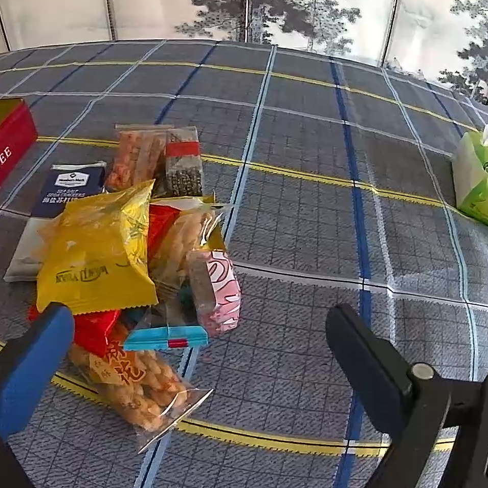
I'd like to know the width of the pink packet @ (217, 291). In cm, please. 2.3 cm
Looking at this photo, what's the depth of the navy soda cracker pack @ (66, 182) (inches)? 9.9 in
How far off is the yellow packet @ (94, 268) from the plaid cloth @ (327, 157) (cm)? 24.1 cm
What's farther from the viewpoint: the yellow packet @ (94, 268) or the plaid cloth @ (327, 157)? The plaid cloth
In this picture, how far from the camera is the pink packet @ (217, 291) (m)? 0.148 m
